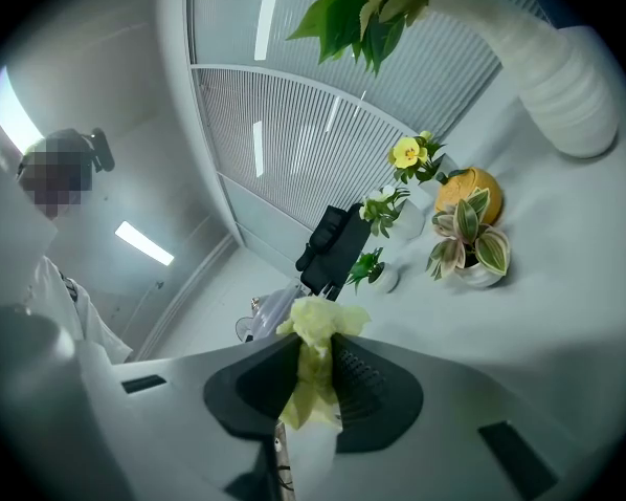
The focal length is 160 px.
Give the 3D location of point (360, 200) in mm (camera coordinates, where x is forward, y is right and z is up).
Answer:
(942, 297, 312)

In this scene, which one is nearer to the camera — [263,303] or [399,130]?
[263,303]

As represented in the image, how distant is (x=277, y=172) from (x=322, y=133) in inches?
20.69

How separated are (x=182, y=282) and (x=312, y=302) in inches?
160.62

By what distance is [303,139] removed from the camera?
81.6cm

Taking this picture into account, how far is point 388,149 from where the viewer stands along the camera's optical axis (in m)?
0.62

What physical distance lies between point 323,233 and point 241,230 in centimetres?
229.2

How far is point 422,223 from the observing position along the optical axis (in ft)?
1.02

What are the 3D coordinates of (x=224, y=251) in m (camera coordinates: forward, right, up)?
(3.493, -2.113, -0.003)

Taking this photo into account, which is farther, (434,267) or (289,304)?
(434,267)

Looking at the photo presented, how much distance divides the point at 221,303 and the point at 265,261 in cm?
137.7

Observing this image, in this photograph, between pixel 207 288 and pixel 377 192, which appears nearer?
pixel 377 192

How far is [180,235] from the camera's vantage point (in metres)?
2.37

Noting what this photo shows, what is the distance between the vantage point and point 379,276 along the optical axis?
0.28 meters

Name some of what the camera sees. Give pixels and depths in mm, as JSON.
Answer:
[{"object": "bunched pale yellow cloth", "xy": [314, 325], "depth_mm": 102}]

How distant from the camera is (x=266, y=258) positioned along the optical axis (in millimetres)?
3371

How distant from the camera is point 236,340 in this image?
2.90 meters

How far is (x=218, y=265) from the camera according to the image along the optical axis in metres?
3.39
